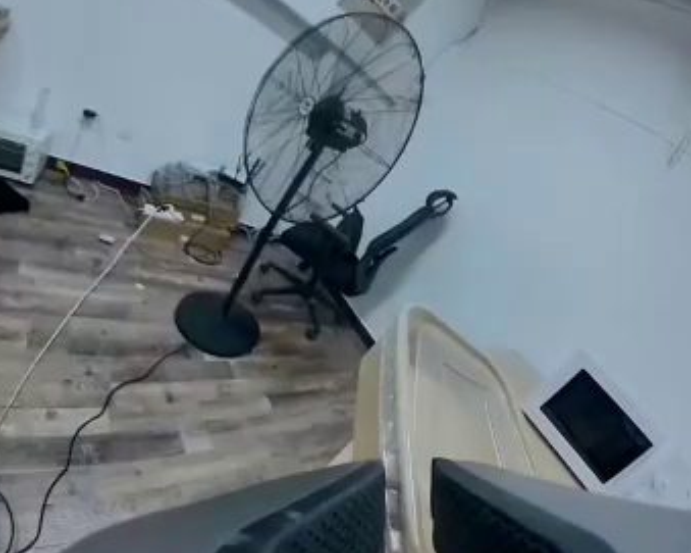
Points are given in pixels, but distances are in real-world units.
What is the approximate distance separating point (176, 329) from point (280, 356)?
565mm

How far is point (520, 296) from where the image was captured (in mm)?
1686

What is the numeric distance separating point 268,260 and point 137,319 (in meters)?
1.36

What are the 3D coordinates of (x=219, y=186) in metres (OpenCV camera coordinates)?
(-0.909, -0.642, 2.228)

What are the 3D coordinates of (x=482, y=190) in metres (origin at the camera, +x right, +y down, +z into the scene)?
(0.925, -0.619, 2.013)

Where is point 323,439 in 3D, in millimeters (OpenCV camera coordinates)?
(-129, 766, 1378)

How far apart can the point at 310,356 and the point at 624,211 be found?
6.820 ft

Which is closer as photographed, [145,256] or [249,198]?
[145,256]

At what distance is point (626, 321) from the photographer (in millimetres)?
1235

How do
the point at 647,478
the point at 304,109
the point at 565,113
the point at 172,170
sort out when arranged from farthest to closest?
1. the point at 172,170
2. the point at 565,113
3. the point at 304,109
4. the point at 647,478

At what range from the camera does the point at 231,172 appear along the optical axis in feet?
7.60

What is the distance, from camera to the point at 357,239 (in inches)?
88.56

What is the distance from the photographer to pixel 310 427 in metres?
1.41

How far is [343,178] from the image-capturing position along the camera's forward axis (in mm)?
1320

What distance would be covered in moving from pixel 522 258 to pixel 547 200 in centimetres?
40.7

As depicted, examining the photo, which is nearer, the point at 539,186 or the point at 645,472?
the point at 645,472

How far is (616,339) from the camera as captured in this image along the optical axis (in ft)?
4.12

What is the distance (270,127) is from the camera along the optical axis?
3.826 feet

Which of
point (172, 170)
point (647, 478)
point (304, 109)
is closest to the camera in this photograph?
point (647, 478)

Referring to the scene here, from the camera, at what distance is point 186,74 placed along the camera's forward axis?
1873 millimetres

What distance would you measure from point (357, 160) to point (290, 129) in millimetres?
290

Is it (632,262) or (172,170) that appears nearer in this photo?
(632,262)

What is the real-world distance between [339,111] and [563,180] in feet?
4.76
